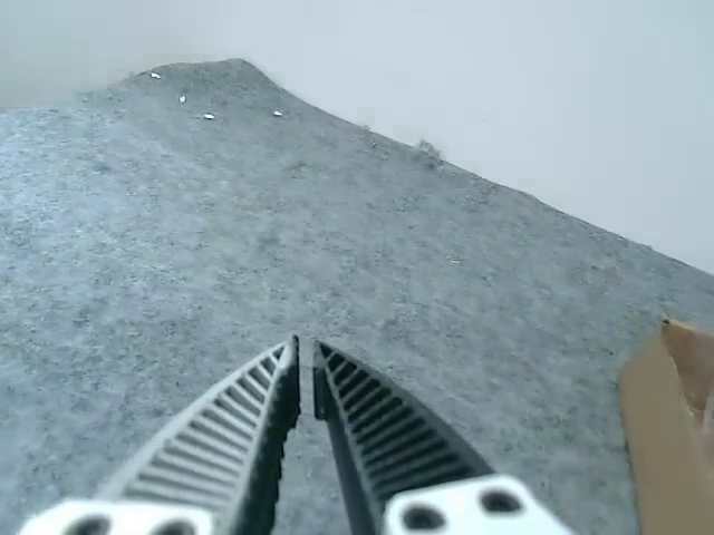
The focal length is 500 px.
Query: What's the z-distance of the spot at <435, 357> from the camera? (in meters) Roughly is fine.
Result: Estimated at 0.25 m.
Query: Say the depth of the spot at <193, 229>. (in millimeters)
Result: Close to 286 mm.
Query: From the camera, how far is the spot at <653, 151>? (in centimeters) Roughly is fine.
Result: About 41 cm.
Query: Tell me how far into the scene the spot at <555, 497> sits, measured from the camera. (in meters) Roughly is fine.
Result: Depth: 0.21 m.
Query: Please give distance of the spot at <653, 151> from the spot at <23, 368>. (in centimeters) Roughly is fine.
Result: They're about 45 cm apart.
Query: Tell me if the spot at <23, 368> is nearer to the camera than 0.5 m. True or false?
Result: true
